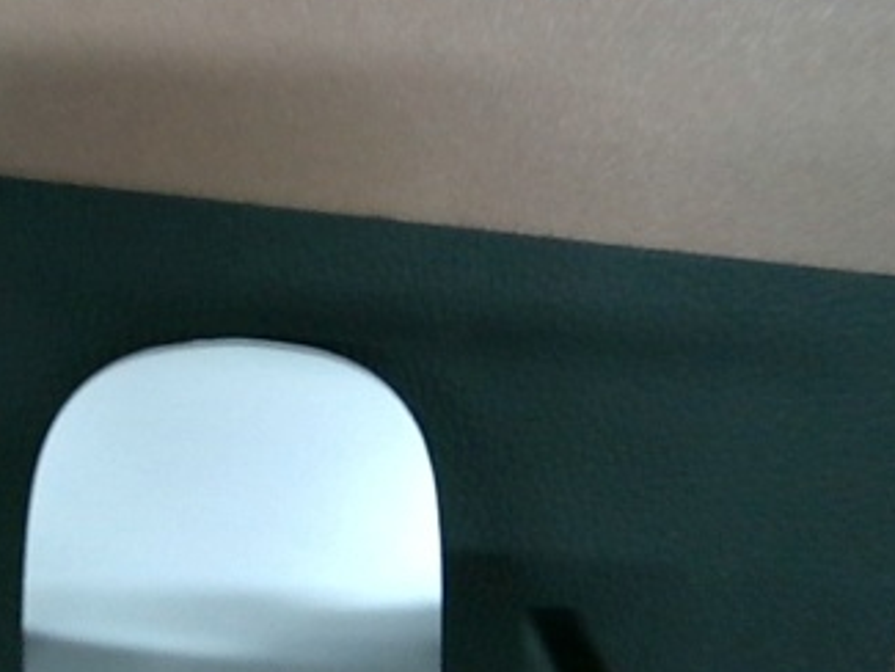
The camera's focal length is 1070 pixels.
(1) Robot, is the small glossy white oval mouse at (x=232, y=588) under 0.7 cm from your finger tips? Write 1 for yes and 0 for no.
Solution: 0
